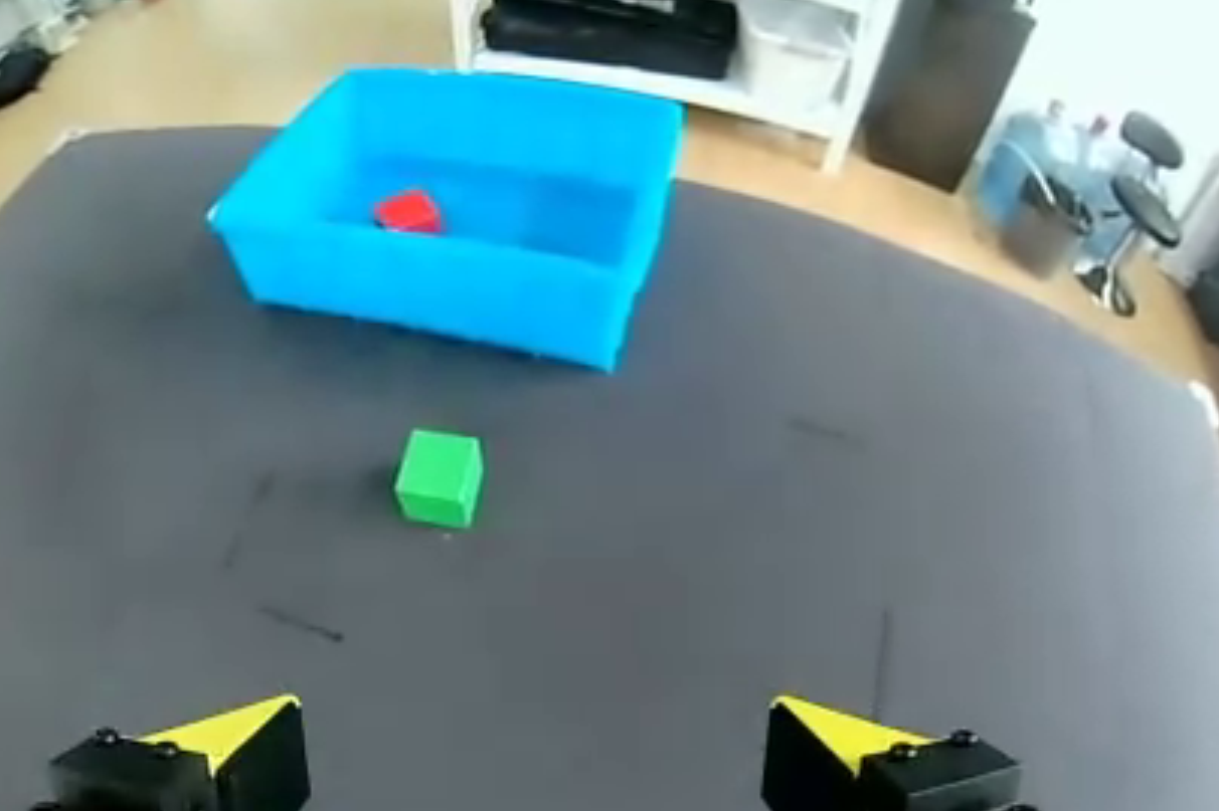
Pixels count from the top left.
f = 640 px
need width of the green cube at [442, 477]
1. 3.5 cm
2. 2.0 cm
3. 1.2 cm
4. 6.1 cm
1
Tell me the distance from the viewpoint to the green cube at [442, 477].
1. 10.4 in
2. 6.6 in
1
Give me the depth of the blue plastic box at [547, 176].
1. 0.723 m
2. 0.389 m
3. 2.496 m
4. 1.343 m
2
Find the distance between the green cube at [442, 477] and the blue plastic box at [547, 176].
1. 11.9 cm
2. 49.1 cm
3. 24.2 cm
3
